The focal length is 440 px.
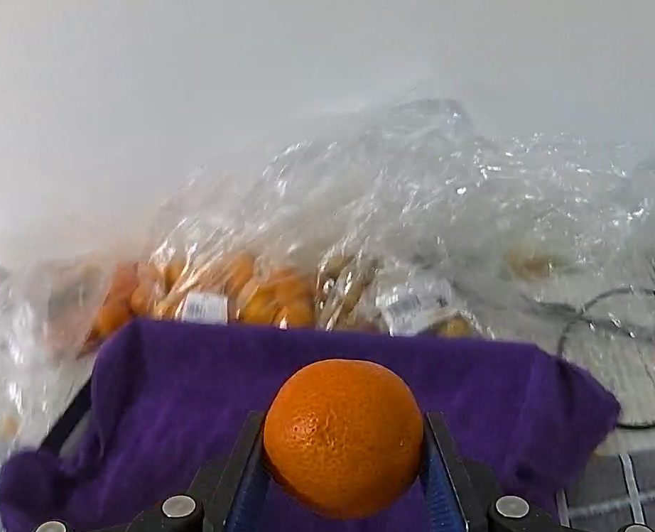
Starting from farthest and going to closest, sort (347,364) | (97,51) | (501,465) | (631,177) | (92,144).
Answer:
(92,144)
(97,51)
(631,177)
(501,465)
(347,364)

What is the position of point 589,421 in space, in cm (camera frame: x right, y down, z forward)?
(15.4, 8.8, 21.2)

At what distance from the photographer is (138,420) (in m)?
0.30

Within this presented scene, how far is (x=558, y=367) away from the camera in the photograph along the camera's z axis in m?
0.23

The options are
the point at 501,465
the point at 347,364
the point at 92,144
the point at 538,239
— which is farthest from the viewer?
the point at 92,144

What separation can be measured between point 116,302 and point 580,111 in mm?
461

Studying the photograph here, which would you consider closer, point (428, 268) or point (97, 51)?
point (428, 268)

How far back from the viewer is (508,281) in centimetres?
30.2

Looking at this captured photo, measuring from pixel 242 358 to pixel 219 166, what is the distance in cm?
15.3

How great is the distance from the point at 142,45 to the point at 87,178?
17.6cm

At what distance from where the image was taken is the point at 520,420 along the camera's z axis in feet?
0.69

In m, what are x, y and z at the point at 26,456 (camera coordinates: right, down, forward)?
(-0.219, 0.129, 0.238)

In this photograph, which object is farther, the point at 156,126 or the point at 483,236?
the point at 156,126

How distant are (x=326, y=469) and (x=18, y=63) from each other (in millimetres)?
551

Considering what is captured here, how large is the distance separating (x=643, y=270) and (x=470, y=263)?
0.15 m

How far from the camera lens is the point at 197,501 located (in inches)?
2.89

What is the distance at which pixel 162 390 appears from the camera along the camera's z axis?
32.4 cm

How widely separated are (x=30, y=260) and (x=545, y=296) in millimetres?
662

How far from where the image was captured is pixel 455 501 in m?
0.07

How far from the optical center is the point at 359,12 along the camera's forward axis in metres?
0.31

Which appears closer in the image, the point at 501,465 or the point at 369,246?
the point at 501,465

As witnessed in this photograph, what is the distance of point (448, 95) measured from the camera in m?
0.33

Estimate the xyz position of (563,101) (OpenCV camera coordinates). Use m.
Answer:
(0.195, -0.144, 0.312)
